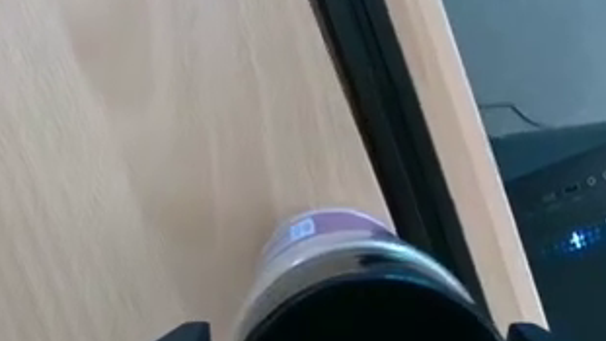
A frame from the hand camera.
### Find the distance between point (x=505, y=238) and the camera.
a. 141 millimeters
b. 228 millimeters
b

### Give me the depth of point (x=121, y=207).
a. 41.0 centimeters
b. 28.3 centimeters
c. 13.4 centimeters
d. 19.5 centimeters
d

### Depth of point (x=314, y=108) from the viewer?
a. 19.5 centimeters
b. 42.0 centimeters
a

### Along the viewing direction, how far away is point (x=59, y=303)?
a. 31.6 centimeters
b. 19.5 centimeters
b

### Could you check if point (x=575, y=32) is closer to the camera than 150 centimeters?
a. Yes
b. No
a

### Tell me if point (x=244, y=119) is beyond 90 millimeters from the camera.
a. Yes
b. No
a

